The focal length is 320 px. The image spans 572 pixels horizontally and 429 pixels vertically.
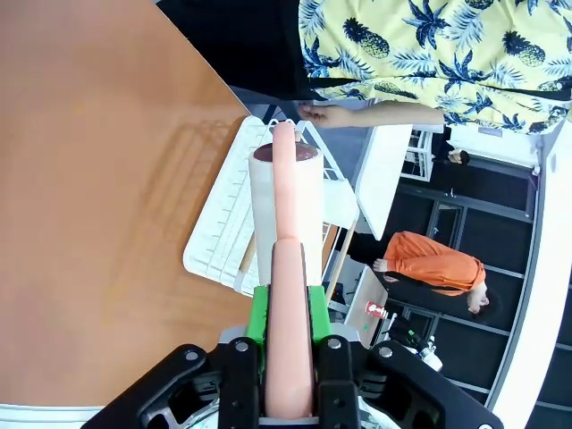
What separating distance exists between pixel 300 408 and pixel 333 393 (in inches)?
0.52

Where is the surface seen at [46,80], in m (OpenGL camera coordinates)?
(-0.269, 0.156, -0.271)

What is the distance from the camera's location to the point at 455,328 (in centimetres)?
414.5

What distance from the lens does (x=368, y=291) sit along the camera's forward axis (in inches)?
83.21

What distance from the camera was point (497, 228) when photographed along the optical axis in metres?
4.273

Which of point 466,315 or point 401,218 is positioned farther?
point 401,218

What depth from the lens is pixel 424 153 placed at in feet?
13.421

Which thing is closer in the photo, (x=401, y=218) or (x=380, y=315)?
(x=380, y=315)

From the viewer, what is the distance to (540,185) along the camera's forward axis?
13.046 feet

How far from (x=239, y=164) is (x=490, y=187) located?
204.67 inches

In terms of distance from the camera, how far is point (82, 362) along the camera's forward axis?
379mm

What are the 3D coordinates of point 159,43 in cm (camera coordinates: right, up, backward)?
(-17.8, 24.9, -38.9)

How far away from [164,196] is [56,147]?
191 mm

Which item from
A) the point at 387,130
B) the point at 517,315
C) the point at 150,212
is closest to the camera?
the point at 150,212

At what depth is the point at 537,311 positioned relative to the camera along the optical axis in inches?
131.82

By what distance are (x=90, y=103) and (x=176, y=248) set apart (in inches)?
10.71

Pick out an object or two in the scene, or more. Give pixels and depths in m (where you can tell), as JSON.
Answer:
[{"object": "rack", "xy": [219, 228], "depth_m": 0.553}, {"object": "table", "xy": [98, 179], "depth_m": 0.367}, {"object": "roller", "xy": [264, 201]}]

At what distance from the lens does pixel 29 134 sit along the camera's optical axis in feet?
0.891
